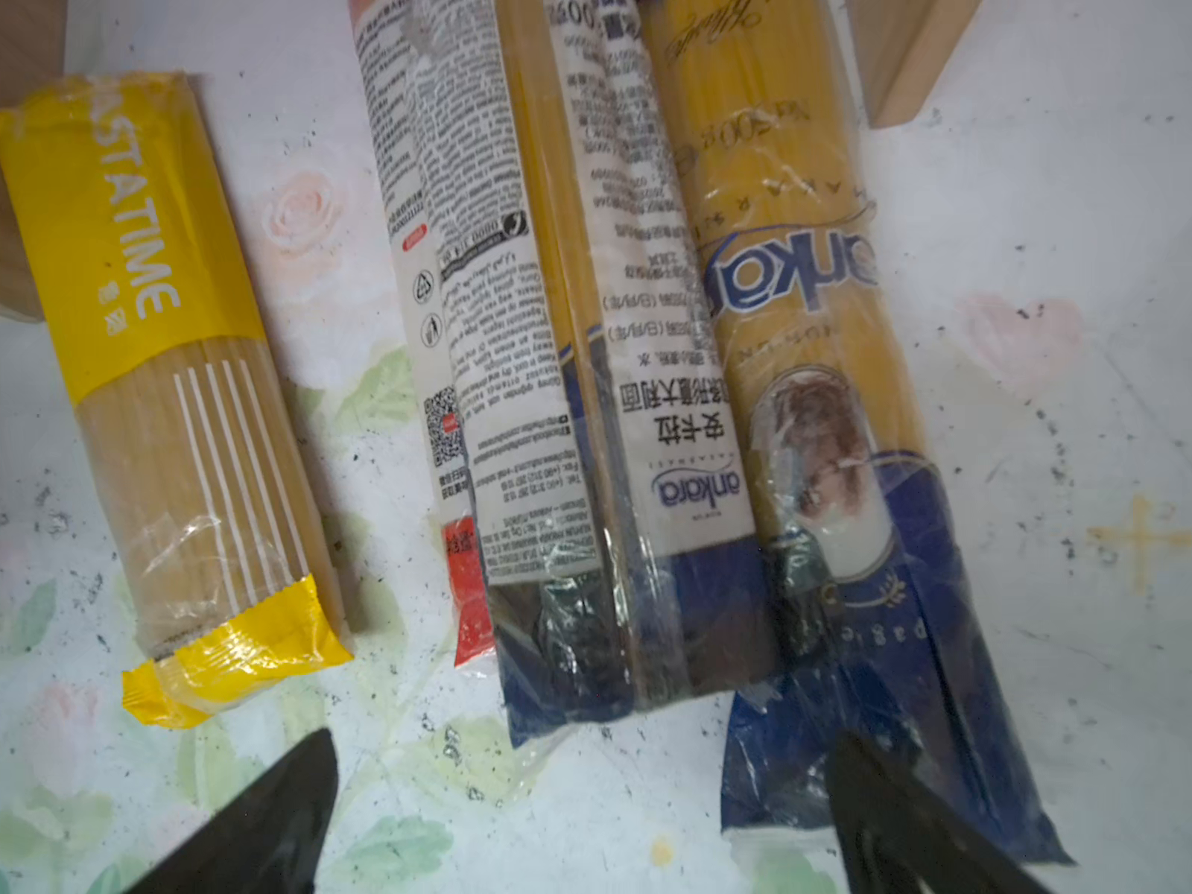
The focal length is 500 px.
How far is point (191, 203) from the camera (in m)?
0.21
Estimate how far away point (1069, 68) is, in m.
0.17
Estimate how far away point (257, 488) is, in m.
0.18
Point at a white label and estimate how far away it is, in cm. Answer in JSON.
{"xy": [530, 486], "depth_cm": 12.9}
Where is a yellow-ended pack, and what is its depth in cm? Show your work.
Position in the image: (107, 159)
Endpoints: (92, 77), (244, 698)
Size in pixels = sqrt((244 - 92)^2 + (698 - 77)^2) = 639 px
Real size: about 25.7 cm
Distance from the camera = focal length * real size / size in pixels = 500 * 25.7 / 639 = 20.1 cm
